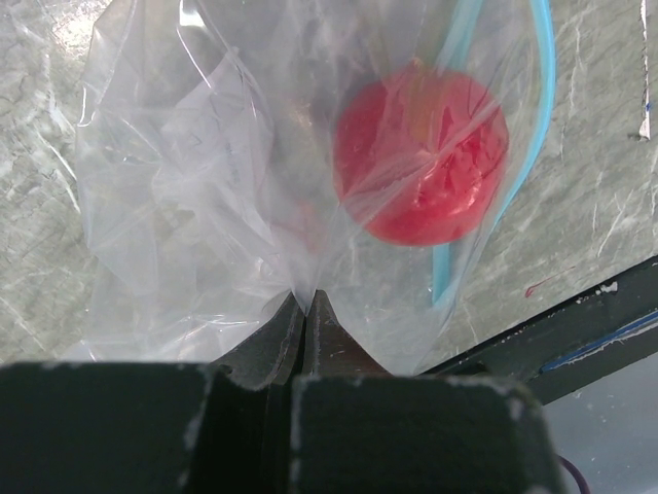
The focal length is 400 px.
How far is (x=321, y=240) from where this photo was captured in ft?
0.780

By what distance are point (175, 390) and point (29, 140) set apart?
0.201 metres

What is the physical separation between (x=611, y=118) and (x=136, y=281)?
28.8 centimetres

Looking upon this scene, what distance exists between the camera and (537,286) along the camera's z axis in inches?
11.63

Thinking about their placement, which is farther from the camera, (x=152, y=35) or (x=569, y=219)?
(x=569, y=219)

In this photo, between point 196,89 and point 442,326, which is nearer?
point 196,89

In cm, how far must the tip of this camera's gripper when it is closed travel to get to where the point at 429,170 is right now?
6.8

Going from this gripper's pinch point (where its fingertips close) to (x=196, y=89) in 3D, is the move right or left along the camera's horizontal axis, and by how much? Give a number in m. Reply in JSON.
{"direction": "left", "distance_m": 0.053}

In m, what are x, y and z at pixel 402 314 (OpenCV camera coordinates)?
(0.053, 0.046, 0.287)

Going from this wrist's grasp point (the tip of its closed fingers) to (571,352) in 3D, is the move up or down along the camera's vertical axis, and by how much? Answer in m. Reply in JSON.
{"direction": "down", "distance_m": 0.072}

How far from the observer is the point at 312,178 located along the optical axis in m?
0.213

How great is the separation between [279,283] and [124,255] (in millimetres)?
88

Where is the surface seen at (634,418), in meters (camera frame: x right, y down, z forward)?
(0.336, 0.184, 0.435)

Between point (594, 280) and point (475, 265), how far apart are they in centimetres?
10.9

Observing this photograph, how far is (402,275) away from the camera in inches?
10.45

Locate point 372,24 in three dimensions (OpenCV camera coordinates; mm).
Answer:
(20, -100, 178)

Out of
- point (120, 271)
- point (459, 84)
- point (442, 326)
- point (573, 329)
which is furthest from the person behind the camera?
point (573, 329)

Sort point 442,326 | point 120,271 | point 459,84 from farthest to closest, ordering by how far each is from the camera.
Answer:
1. point 442,326
2. point 120,271
3. point 459,84

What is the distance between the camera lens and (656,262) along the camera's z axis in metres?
0.303

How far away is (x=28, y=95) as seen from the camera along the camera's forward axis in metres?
0.170

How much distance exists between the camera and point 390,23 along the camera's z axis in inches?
7.05

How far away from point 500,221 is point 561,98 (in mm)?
77

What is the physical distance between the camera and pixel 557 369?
0.354m

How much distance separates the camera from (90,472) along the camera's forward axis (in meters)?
0.029

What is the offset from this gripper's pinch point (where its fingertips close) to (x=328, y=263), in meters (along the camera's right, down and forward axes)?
(0.006, -0.009, 0.100)

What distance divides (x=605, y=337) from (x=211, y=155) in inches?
13.78

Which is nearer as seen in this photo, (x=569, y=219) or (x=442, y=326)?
(x=569, y=219)
